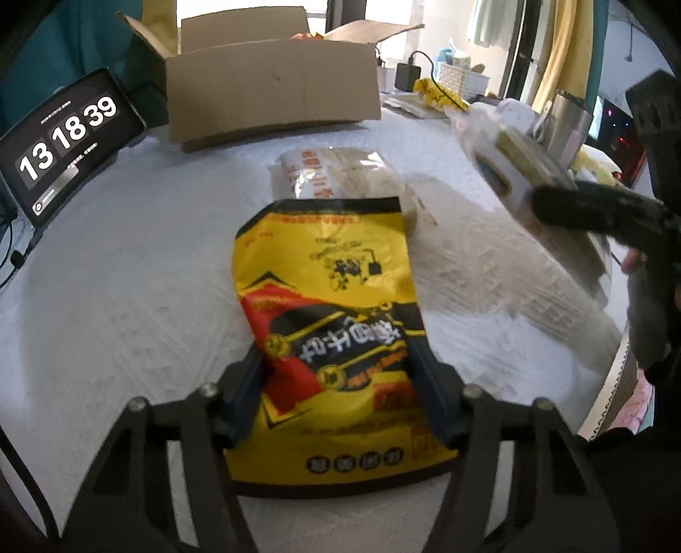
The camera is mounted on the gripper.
Measured from the camera, the open cardboard box near [273, 102] is 24.1 cm away.
Looking through the camera, the spot at pixel [482, 222] is about 20.8 cm away.
Between the spot at pixel [250, 59] and the spot at pixel [353, 263], the nearer to the camera turns out to be the spot at pixel [353, 263].
From the viewpoint of this photo, the spot at pixel [386, 281] is 11.8 cm away.
The distance of the open cardboard box near [273, 102] from the spot at pixel [482, 222] is about 25.3 cm.
The real-world distance between the spot at pixel [545, 274] and the spot at pixel [422, 413] is approximately 17.9 cm.
